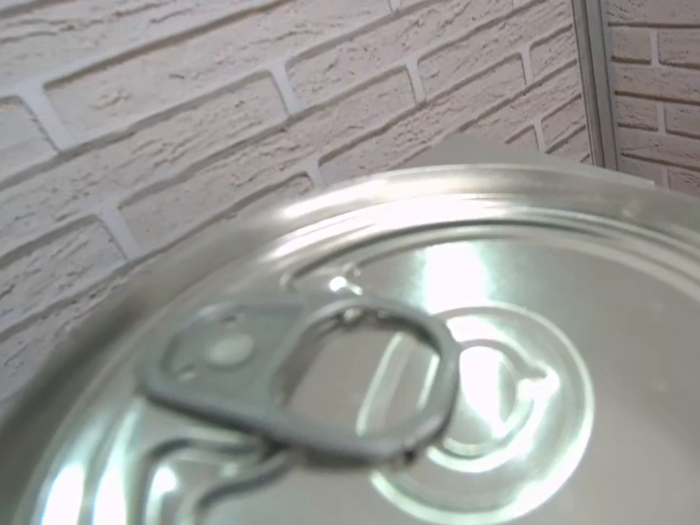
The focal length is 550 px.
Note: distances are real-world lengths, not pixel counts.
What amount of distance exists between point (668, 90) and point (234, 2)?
52.2 cm

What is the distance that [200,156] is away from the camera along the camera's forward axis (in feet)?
1.73

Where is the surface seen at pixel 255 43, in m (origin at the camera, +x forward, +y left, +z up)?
(0.518, 0.076, 0.180)

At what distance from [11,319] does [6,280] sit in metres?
0.03

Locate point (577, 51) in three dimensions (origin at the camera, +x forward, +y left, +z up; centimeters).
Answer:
(71.0, -31.5, 27.7)

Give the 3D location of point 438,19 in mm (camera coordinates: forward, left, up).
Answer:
(594, -98, 248)

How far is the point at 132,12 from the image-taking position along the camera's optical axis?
0.47m

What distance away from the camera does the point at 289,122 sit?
21.80 inches

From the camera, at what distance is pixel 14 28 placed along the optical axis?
44.6cm

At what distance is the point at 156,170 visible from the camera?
20.31 inches

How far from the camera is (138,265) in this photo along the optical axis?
0.53 metres

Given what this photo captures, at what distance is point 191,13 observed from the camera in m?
0.49

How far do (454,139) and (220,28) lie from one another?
0.27m

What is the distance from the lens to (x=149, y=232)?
52.8 centimetres

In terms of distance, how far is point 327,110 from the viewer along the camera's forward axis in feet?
1.86
